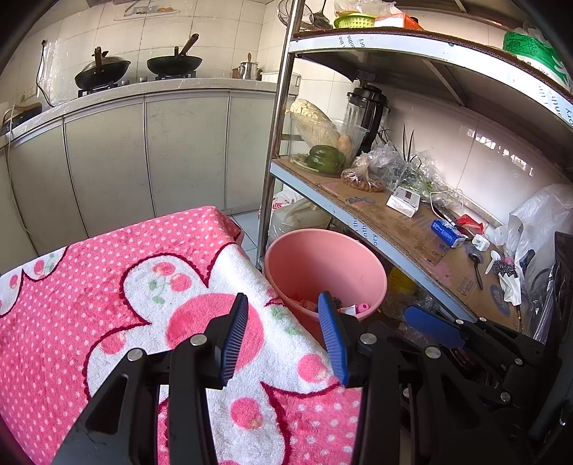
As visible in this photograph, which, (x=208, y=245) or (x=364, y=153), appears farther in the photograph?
(x=364, y=153)

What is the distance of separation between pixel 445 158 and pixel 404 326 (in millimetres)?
539

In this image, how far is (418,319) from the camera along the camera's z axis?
146mm

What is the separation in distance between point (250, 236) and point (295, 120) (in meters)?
0.731

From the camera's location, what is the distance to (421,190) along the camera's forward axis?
0.534m

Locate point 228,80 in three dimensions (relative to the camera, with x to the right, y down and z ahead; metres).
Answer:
(-0.257, -0.739, 0.777)

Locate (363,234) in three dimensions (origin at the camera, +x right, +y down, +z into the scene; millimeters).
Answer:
(164, -19, 443)

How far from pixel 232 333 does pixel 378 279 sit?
36.4 cm

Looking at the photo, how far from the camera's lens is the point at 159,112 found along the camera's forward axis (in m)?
0.706

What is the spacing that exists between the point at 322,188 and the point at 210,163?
0.727 meters

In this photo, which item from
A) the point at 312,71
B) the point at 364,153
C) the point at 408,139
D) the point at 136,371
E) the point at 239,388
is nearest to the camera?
the point at 136,371

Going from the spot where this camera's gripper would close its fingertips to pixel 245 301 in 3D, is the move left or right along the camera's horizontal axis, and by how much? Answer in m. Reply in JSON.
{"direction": "left", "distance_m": 0.021}

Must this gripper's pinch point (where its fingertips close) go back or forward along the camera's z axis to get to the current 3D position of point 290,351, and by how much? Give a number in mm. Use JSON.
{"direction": "forward", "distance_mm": 80}

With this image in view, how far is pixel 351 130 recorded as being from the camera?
54.4 cm

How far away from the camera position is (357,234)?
458mm

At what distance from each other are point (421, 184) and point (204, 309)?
2.045ft

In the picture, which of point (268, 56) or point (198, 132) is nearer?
point (198, 132)

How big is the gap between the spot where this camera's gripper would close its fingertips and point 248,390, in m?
0.119

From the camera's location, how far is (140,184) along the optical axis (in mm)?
845

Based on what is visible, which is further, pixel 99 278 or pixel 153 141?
pixel 153 141

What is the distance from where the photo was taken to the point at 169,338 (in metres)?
0.204

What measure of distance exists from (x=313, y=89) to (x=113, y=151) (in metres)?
0.993

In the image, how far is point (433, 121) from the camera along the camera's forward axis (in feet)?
1.732

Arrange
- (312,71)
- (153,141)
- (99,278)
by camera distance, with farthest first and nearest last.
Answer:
(312,71), (153,141), (99,278)

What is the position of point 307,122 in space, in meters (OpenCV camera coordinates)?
(0.063, -0.334, 0.540)

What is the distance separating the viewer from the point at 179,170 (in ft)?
3.049

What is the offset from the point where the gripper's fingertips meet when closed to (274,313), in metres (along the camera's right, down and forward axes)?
(-0.011, 0.044, 0.110)
